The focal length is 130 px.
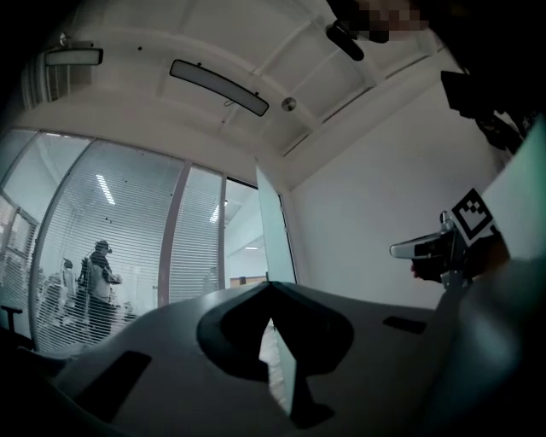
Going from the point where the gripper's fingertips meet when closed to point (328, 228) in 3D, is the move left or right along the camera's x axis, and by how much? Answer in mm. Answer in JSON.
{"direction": "right", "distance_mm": 710}

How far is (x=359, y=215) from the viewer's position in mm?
1319

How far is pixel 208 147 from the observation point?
1.506 m

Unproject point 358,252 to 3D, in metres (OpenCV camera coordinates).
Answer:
(0.946, 0.381, 1.246)

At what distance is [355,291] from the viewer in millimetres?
1154

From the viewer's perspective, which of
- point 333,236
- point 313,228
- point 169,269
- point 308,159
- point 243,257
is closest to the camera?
point 169,269

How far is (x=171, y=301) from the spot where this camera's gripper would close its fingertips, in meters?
1.053

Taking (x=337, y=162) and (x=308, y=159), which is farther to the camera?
(x=308, y=159)

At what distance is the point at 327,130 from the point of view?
2.044m

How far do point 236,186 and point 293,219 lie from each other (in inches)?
38.47

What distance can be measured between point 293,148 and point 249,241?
237.2 cm

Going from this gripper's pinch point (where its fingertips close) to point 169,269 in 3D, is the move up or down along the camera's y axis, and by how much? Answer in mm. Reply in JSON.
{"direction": "down", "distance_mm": 321}

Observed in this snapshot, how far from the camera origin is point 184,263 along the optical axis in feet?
2.790

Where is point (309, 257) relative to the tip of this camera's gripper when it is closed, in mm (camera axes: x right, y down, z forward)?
(497, 500, 1609)

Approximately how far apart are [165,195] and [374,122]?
2.767 metres

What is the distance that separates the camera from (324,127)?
209.2 cm

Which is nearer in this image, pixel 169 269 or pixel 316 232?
pixel 169 269

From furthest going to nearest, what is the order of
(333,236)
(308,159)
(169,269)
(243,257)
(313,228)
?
(308,159)
(313,228)
(333,236)
(243,257)
(169,269)

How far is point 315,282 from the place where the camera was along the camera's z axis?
1.547 meters

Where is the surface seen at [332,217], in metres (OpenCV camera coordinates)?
(0.773, -0.008, 1.593)

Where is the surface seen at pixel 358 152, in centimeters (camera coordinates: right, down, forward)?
(114.7, -88.0, 143.0)

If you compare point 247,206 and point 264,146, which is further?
point 264,146

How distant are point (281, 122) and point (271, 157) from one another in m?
0.775

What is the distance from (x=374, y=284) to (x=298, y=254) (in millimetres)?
970

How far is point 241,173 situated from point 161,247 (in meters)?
1.307

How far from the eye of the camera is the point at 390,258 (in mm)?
978

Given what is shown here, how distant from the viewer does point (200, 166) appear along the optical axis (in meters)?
1.322
